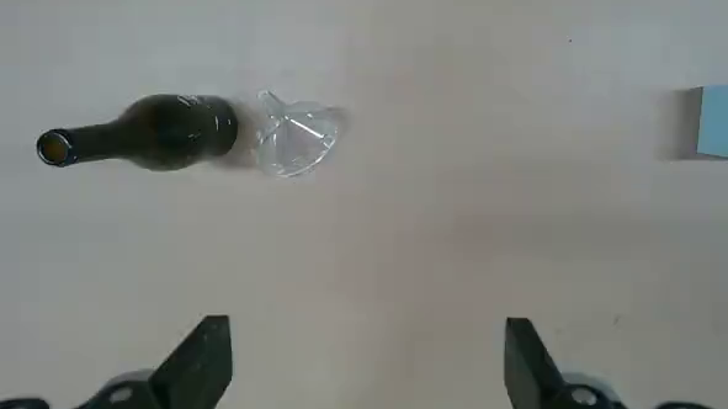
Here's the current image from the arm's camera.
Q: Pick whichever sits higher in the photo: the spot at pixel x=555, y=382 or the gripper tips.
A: The gripper tips.
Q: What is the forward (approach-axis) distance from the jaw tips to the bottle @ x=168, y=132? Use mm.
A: 337 mm.
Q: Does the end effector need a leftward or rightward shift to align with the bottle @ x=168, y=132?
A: Left.
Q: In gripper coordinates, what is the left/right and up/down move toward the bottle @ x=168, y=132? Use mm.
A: Left by 232 mm / up by 47 mm.
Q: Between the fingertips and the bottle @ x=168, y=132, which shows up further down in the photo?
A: The fingertips.
